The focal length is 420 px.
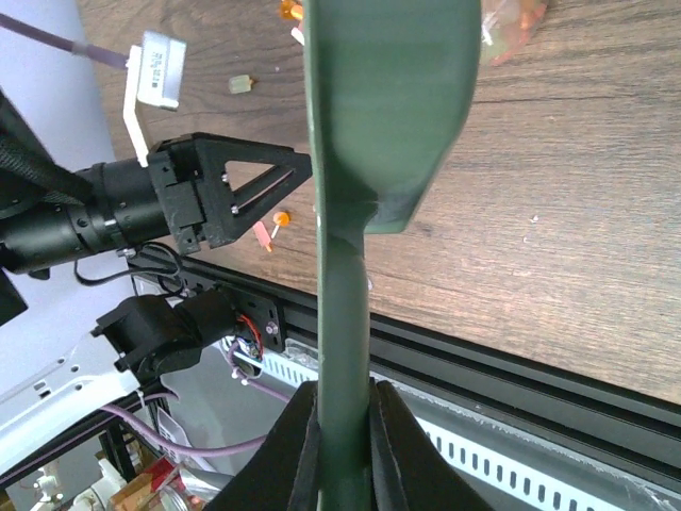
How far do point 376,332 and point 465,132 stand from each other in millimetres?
200

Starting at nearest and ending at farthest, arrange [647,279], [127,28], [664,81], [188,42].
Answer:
[664,81]
[647,279]
[188,42]
[127,28]

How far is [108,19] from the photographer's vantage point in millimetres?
518

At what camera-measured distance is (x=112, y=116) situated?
1.938 feet

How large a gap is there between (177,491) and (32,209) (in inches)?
28.90

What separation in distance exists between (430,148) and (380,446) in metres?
0.053

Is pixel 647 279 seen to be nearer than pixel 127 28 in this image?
Yes

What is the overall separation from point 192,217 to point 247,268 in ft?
0.796

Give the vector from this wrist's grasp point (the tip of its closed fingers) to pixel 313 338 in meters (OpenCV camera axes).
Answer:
(-0.029, 0.056, 0.360)

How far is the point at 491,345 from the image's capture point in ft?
1.037

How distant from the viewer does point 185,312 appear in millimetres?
478

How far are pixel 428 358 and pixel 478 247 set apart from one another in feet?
0.371

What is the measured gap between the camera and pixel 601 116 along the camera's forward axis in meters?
0.225

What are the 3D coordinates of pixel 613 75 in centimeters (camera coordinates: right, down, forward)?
(14.5, -9.5, 21.6)

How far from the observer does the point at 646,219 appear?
0.745 feet

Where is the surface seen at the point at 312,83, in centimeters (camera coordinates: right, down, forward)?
(-0.4, -2.8, 6.8)

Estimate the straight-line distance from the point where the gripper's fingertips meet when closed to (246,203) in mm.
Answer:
208

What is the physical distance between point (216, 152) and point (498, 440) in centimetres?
30.6

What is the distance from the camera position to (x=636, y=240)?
0.233m

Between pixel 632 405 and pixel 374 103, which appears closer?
pixel 374 103

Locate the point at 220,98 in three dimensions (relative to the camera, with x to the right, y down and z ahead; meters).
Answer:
(-0.121, -0.162, 0.426)

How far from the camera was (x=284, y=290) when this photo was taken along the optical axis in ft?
1.505

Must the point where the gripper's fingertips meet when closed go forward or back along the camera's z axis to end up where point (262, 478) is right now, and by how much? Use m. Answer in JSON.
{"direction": "back", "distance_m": 0.039}

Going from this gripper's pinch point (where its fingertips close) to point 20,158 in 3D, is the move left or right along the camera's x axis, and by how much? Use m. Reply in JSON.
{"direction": "left", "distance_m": 0.162}

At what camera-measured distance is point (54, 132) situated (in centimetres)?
60.9

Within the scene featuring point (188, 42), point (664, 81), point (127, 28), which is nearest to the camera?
point (664, 81)

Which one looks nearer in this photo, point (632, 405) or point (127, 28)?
point (632, 405)
